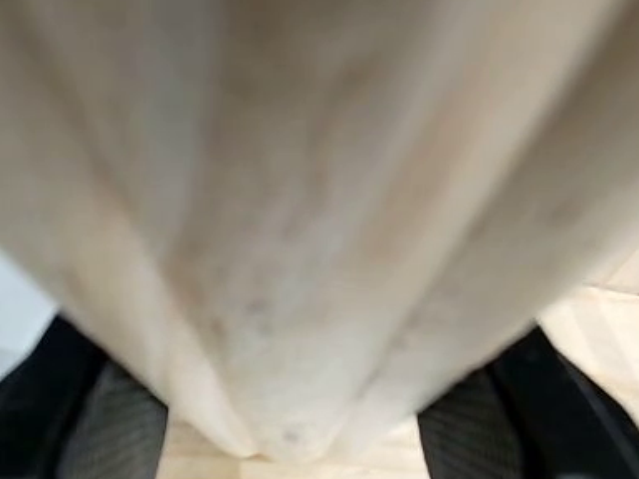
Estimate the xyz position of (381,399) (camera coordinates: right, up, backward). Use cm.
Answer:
(0.9, -2.3, -7.3)

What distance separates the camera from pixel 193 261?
0.06m

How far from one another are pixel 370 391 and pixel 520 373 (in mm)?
19

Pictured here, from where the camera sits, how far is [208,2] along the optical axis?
0.128ft

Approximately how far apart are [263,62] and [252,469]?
105 mm

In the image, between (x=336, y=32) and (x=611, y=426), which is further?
(x=611, y=426)

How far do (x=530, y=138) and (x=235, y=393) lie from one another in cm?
4.9

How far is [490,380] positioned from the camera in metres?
0.07

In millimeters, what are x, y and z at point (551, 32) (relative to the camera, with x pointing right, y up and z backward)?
(19, 17, -43)

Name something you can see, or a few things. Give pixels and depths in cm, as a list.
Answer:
- stool leg (280, 157): 4.8 cm

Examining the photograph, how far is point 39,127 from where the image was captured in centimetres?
4.8

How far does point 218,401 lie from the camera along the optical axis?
2.87 inches

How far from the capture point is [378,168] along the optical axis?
0.05 m

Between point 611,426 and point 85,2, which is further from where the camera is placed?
point 611,426

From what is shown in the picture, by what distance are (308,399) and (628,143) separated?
0.158ft

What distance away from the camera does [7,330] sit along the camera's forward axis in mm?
161

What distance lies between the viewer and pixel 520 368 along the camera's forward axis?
6.5cm
